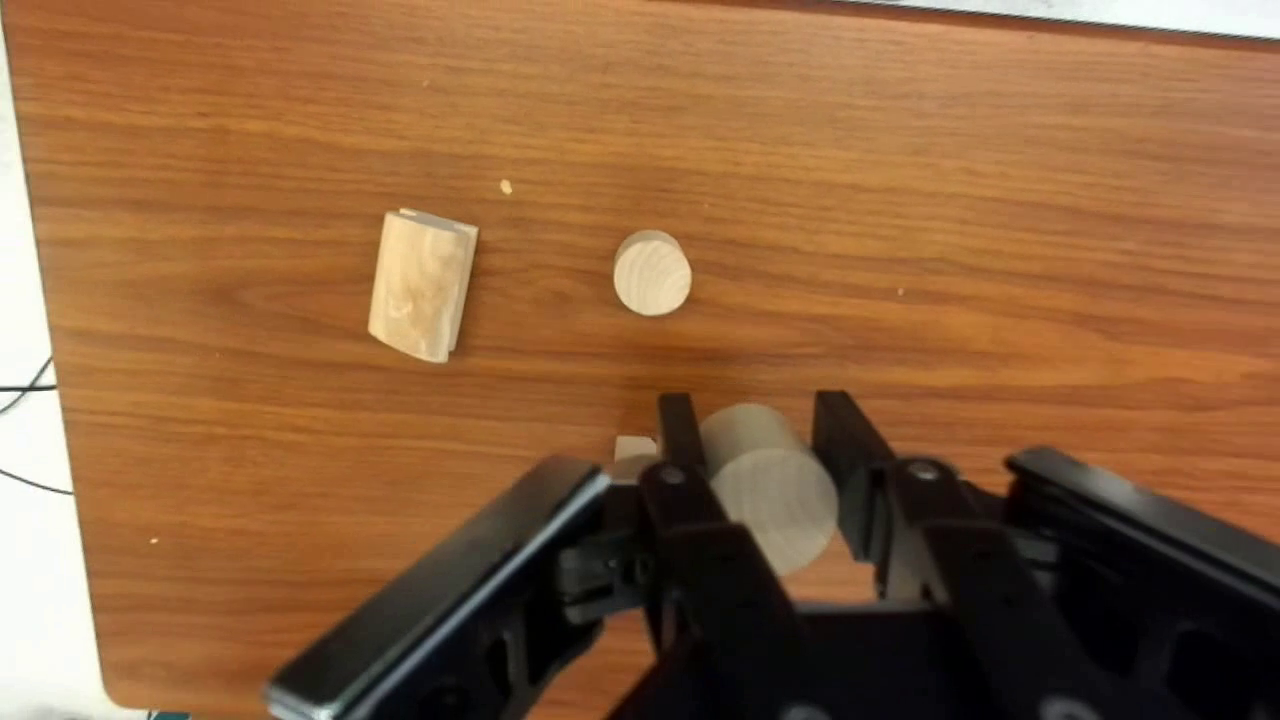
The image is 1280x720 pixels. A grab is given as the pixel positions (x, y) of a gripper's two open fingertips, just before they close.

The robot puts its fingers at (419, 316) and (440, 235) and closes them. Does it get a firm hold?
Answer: No

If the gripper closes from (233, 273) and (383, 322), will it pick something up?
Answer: No

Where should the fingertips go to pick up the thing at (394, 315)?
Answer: [[365, 263], [492, 295]]

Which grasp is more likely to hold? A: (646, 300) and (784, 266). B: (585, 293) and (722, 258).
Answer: B

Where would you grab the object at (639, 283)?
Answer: [[590, 272], [712, 259]]

